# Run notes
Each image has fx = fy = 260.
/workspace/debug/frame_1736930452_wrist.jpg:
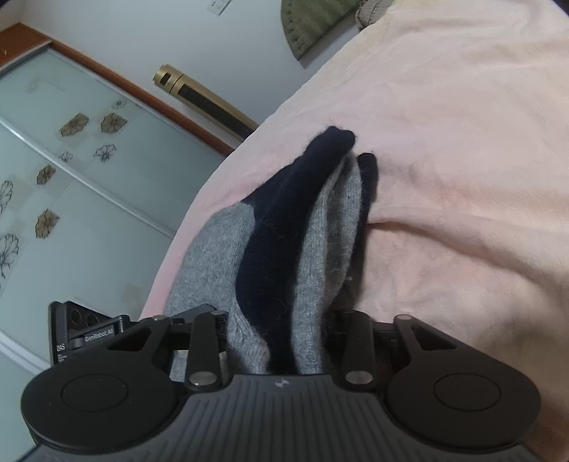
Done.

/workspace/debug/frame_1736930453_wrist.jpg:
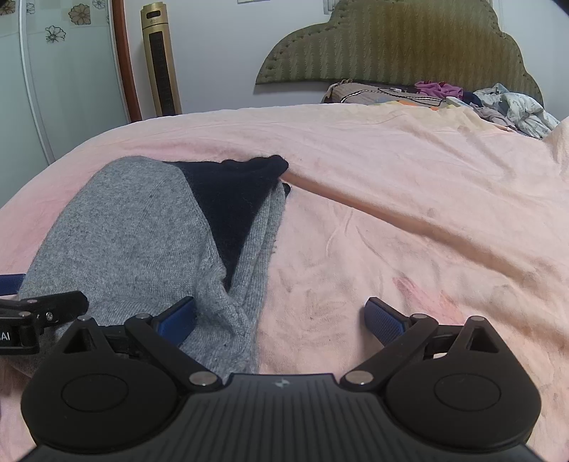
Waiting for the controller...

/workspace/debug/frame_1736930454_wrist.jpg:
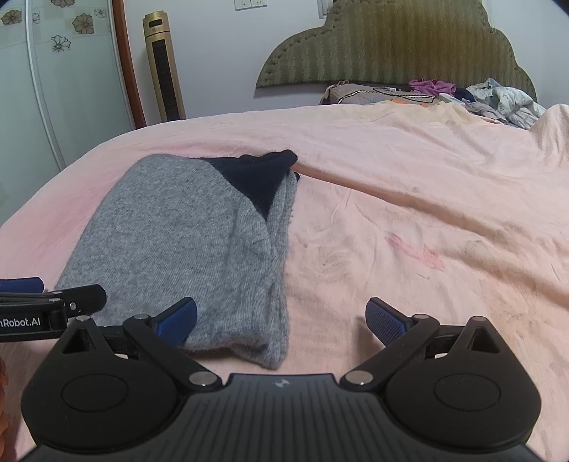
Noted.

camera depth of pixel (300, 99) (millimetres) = 1359
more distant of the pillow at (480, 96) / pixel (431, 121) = pillow at (480, 96)
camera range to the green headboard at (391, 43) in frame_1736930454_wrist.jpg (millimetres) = 1087
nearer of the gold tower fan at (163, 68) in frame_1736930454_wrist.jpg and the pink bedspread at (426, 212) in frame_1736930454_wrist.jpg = pink bedspread
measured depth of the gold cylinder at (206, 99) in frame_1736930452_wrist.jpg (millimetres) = 1171
